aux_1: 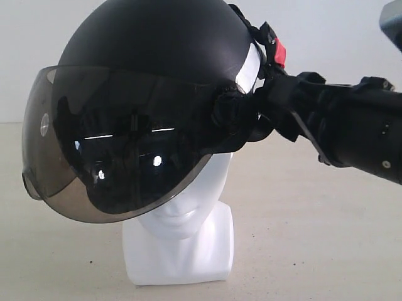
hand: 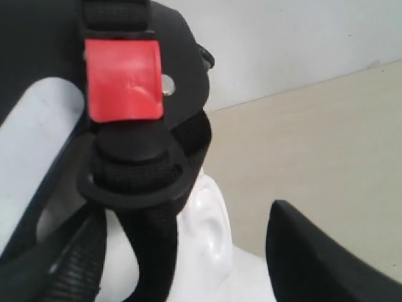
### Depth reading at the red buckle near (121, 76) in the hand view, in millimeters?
Roughly 103 millimeters.

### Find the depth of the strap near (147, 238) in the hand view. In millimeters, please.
The camera is 109 millimeters from the strap near (147, 238) in the hand view.

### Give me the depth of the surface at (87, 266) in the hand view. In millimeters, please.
Maybe 98 millimeters.

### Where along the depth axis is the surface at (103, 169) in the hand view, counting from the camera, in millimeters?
100 millimeters, roughly.

